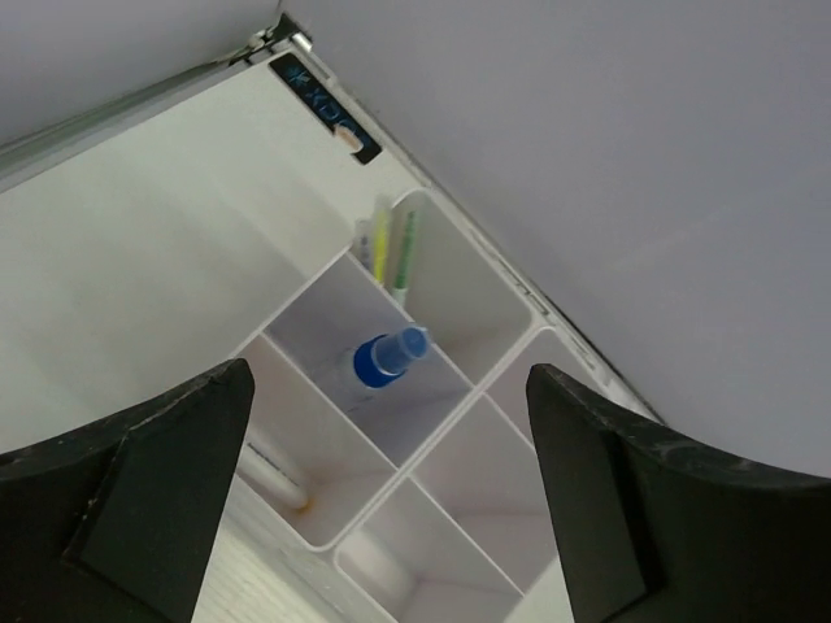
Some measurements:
Measured from the fingertips, the blue-capped bottle seen at (387, 357) is 80mm away.
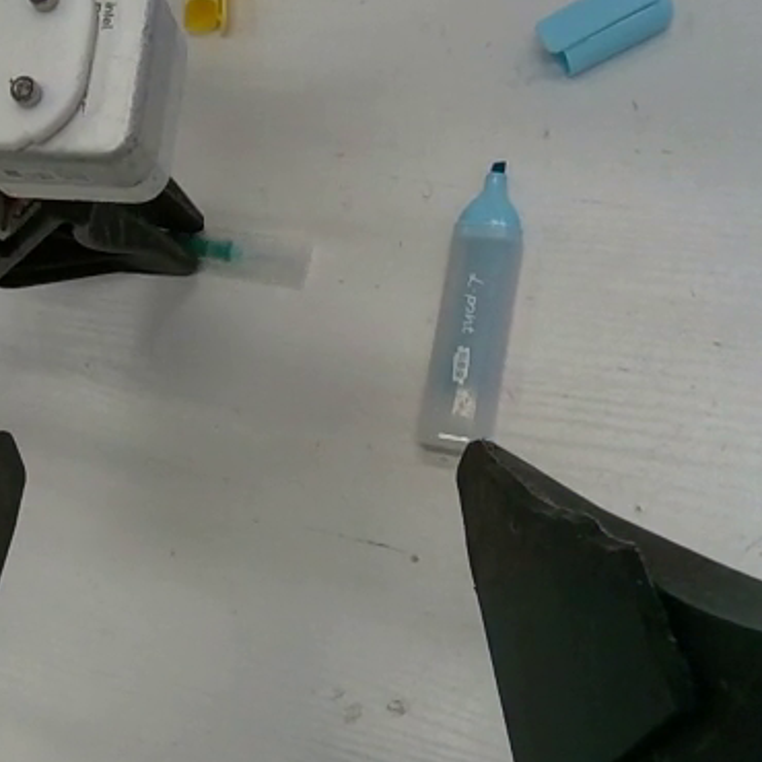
Measured from the fingertips, the light blue marker seen at (474, 326) is 144mm away.
